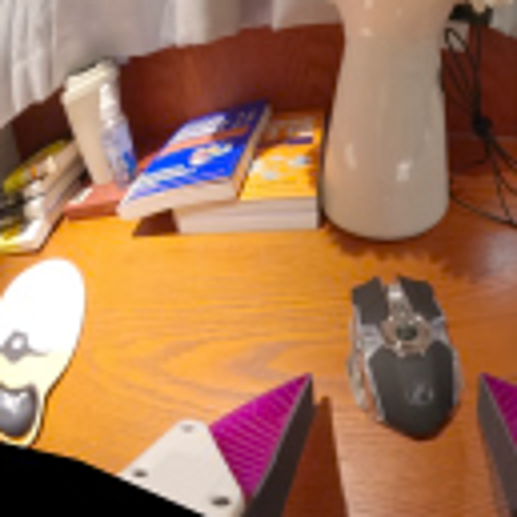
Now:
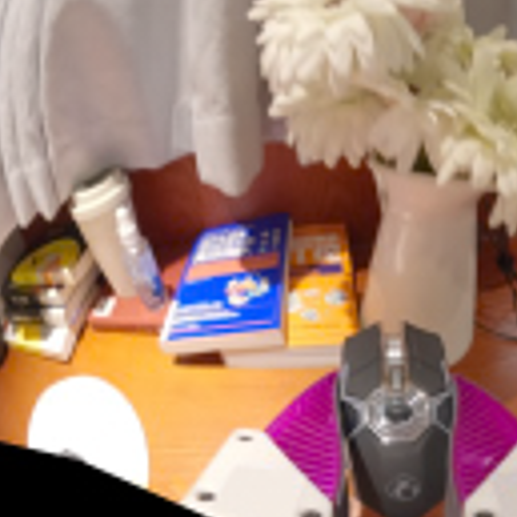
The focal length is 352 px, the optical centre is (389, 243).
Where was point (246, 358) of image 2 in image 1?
[198, 219]
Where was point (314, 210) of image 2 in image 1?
[293, 97]
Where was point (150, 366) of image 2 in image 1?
[110, 242]
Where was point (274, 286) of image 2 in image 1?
[236, 147]
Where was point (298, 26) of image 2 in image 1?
out of view
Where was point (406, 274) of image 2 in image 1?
[362, 107]
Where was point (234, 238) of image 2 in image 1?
[211, 121]
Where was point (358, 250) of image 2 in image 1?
hidden
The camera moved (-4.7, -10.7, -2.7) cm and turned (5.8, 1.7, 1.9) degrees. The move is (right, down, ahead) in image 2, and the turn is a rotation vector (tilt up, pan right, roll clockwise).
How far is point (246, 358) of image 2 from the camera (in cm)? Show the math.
Match in image 1: (198, 219)
Lens distortion: too large to triangulate
Depth ≈ 33.6 cm
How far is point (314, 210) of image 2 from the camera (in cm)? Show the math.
Match in image 1: (293, 97)
Lens distortion: too large to triangulate
Depth ≈ 49.2 cm
